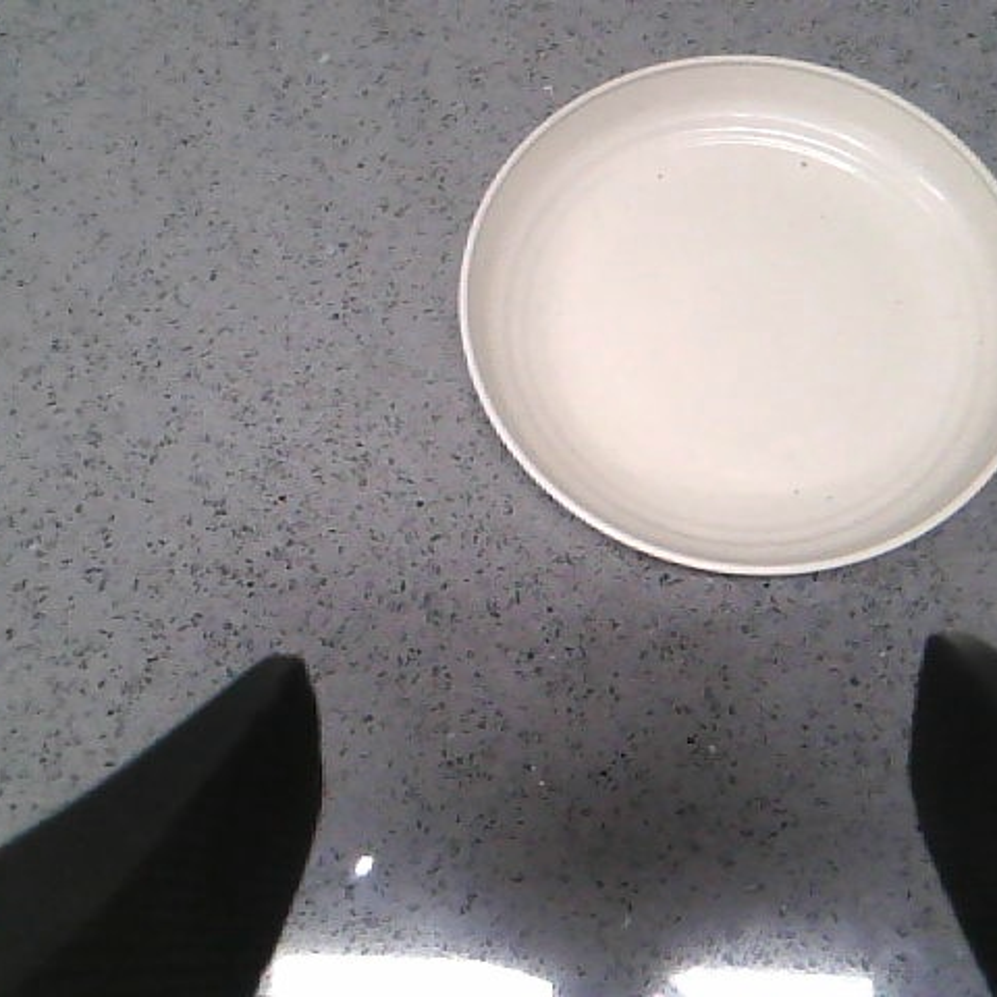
**Question:** How deep is the white plate at pixel (750, 302) relative to the fingertips, in the gripper's pointing direction (inches)? Reply in plain English.
**Answer:** In the gripper's forward direction, the gap from the tips to the white plate at pixel (750, 302) measures 10.2 inches.

**Question:** Right or left: which way to slide the gripper toward the white plate at pixel (750, 302)? Reply in plain English.
**Answer:** For alignment with the white plate at pixel (750, 302), the direction of travel is right.

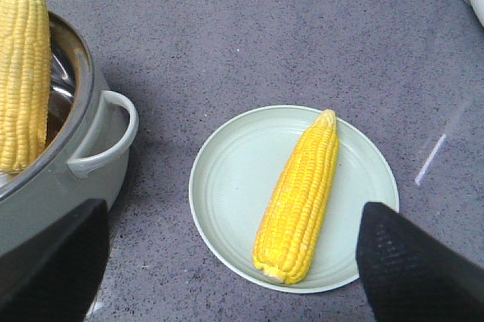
**Question:** How deep is the green plate relative to the fingertips, in the gripper's pointing direction (inches)? Reply in plain English.
**Answer:** In the gripper's forward direction, the gap from the tips to the green plate measures 10.7 inches.

**Question:** Right or left: which way to slide the gripper toward the pot? Reply in plain English.
**Answer:** For alignment with the pot, the direction of travel is left.

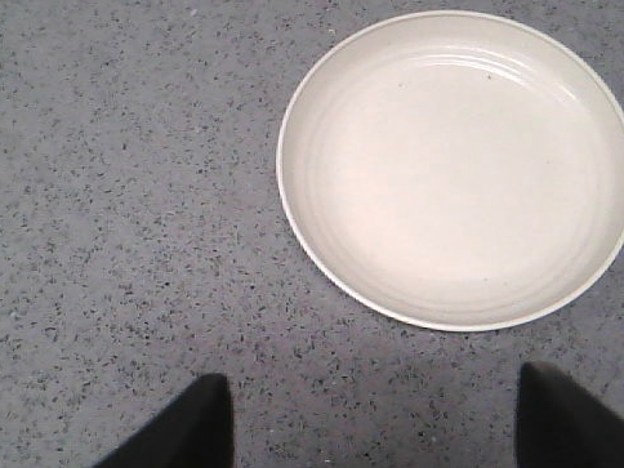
**Question:** How deep is the white plate at pixel (458, 174) relative to the fingertips, in the gripper's pointing direction (inches)? Reply in plain English.
**Answer:** In the gripper's forward direction, the gap from the tips to the white plate at pixel (458, 174) measures 10.0 inches.

**Question:** Right or left: which way to slide the gripper toward the white plate at pixel (458, 174)? Reply in plain English.
**Answer:** For alignment with the white plate at pixel (458, 174), the direction of travel is right.

